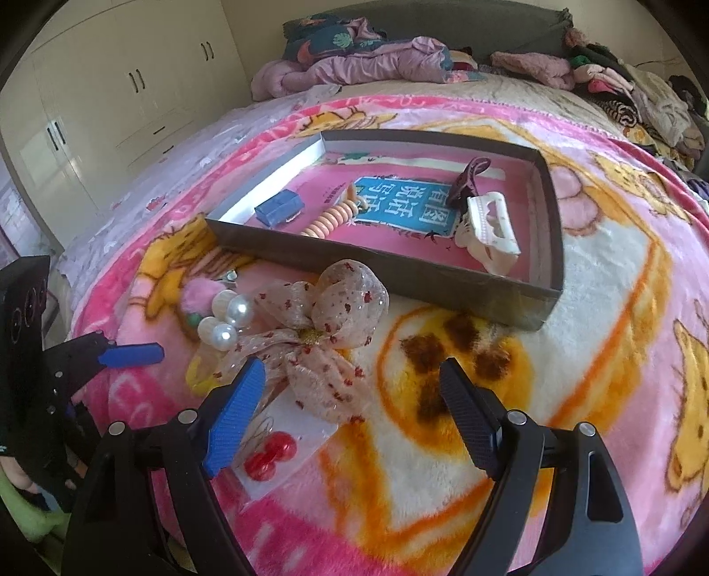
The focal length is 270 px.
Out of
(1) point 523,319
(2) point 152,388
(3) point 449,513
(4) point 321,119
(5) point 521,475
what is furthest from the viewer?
(4) point 321,119

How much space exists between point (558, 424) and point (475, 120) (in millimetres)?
512

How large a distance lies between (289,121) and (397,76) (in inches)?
31.54

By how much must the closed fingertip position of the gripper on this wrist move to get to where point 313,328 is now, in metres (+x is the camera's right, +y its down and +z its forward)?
(-0.023, -0.015, 0.024)

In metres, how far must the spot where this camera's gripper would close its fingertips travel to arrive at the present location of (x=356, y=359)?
0.028

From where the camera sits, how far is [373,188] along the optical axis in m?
0.270

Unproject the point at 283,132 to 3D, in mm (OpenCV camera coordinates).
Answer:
(-149, -350, 510)

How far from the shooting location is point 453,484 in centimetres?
10.6

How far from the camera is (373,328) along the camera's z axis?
13.8 cm

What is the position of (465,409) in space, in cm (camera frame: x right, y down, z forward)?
(4.1, 4.2, 8.5)

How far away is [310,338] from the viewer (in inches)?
5.91

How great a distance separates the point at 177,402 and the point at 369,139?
0.372 m

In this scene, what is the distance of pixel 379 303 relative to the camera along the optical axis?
0.135m

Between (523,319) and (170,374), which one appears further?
(170,374)

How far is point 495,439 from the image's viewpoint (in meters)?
0.064

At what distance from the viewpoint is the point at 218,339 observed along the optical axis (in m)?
0.165

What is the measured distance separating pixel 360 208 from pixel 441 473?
0.220 meters

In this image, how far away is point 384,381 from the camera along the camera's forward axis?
14.7cm

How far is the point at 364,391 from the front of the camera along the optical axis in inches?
4.67

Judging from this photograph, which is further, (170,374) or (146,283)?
(146,283)

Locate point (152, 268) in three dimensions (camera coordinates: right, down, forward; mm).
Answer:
(-235, -28, 258)

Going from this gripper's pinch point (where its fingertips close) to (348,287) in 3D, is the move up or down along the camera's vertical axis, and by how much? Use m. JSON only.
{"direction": "up", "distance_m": 0.039}

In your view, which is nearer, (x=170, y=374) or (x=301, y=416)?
(x=301, y=416)

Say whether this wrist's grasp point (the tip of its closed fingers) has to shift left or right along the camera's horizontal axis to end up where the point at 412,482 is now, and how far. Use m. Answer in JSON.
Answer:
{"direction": "right", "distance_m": 0.030}

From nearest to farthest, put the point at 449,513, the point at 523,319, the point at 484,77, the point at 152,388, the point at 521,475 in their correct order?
the point at 521,475
the point at 449,513
the point at 523,319
the point at 152,388
the point at 484,77

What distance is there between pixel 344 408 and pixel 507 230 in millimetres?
155

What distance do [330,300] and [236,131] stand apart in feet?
2.854
